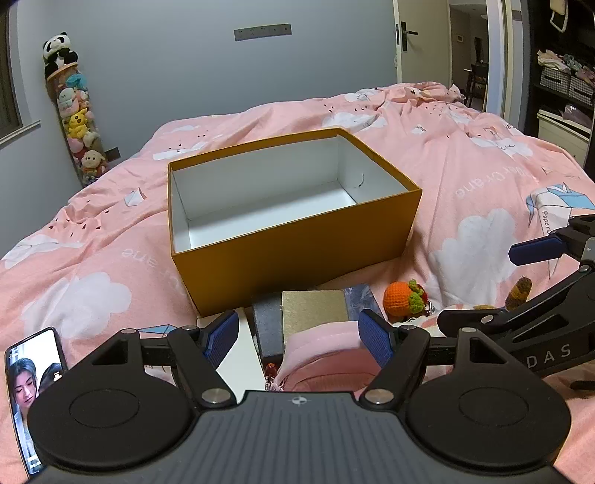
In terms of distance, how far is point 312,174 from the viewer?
498mm

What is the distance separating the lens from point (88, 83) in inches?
50.70

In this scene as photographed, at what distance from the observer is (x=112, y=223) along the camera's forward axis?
0.46m

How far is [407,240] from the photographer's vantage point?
377mm

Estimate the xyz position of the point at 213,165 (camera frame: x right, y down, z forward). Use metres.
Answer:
(-0.135, -0.132, 0.411)

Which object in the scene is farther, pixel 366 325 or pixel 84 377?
pixel 366 325

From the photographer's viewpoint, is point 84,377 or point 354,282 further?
point 354,282

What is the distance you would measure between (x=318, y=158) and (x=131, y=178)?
1.518 feet

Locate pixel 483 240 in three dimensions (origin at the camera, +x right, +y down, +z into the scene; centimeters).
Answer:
(22.3, -1.0, 28.2)

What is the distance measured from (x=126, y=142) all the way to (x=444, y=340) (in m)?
2.28

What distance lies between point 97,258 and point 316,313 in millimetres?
259

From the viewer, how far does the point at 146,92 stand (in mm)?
1536

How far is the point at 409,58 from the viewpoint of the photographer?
5.522ft

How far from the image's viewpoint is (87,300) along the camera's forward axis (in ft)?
0.69

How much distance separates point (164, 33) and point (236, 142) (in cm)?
159.0

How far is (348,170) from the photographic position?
0.47 meters

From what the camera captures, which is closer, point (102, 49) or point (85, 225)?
point (85, 225)

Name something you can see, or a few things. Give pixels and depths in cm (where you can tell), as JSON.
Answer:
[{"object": "white box", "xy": [238, 357], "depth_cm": 25.3}, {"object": "pink pouch", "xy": [324, 357], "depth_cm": 16.5}, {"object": "phone", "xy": [26, 387]}, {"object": "crocheted orange", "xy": [404, 298], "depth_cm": 29.4}, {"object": "dark box", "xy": [269, 328], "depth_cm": 27.5}, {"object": "gold box", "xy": [314, 307], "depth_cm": 24.2}]
